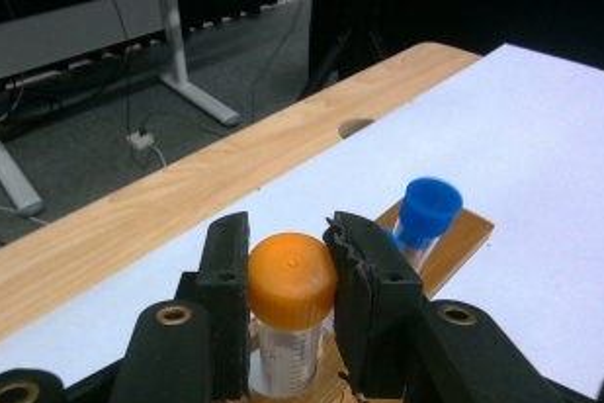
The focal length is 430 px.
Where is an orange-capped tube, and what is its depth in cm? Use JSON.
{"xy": [290, 313], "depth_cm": 8.7}
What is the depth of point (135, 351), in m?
0.062
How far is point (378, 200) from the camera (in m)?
0.311
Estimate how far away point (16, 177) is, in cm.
132.0
